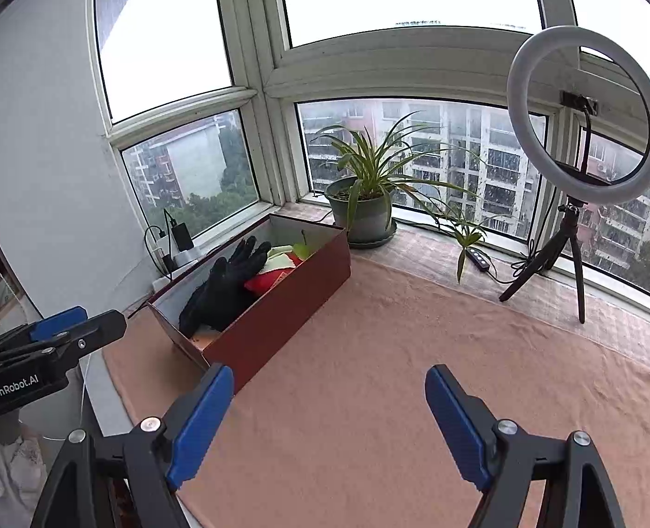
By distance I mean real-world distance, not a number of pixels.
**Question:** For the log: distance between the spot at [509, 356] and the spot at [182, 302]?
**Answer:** 0.546 m

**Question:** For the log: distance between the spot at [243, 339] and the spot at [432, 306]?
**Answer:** 0.307 m

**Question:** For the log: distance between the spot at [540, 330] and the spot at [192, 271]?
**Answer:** 0.608 m

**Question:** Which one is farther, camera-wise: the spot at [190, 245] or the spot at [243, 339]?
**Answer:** the spot at [190, 245]

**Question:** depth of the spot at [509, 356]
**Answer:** 0.345 m

